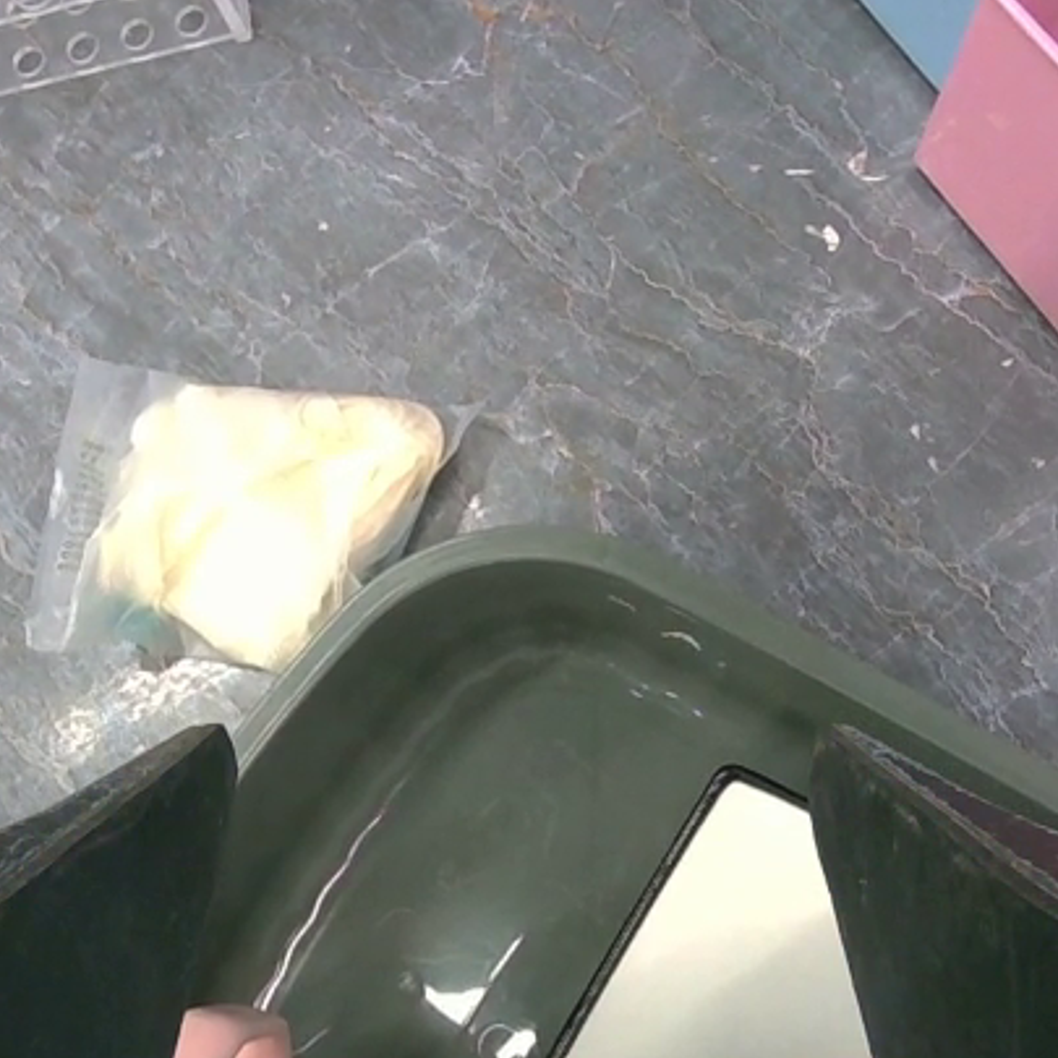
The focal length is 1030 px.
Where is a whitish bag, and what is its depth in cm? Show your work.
Pixel: (218, 513)
Opposite edges: (230, 658), (265, 389)
Size in pixels = √((265 - 230)² + (658 - 389)²) = 271 px
Physical size ≈ 7.9 cm
Distance from the camera = focal length · physical size / size in pixels = 1030 · 7.9 / 271 = 30.0 cm
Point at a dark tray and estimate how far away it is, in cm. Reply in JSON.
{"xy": [487, 758], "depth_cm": 28.7}
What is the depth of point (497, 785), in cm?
28.6
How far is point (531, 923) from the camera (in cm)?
27.9
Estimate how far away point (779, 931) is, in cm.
23.8
